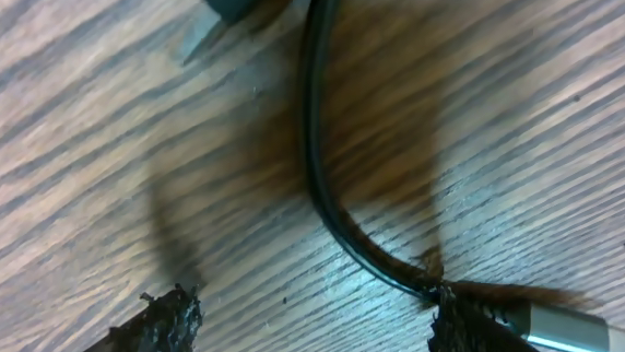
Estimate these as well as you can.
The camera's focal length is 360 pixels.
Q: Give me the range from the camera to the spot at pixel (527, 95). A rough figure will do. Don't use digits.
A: three inches
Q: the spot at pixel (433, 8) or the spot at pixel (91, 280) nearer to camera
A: the spot at pixel (433, 8)
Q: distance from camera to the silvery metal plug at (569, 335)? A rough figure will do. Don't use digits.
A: four inches
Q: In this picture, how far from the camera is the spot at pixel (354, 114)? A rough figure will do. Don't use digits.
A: three inches
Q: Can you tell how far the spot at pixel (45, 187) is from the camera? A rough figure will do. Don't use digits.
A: four inches
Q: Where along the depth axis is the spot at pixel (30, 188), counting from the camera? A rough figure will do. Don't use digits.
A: four inches
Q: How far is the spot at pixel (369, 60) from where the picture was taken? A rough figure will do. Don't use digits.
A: three inches
